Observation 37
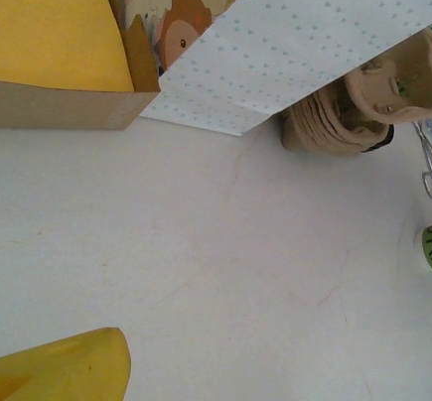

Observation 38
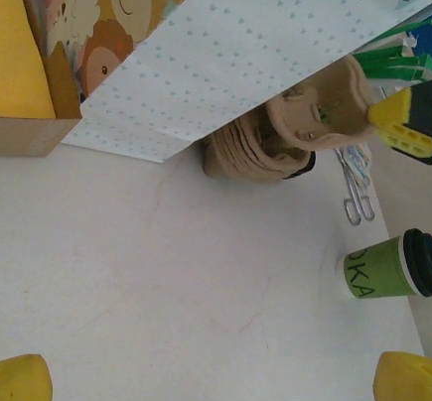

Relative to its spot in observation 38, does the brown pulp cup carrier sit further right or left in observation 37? right
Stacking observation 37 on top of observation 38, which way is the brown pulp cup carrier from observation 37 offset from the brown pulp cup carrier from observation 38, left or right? right
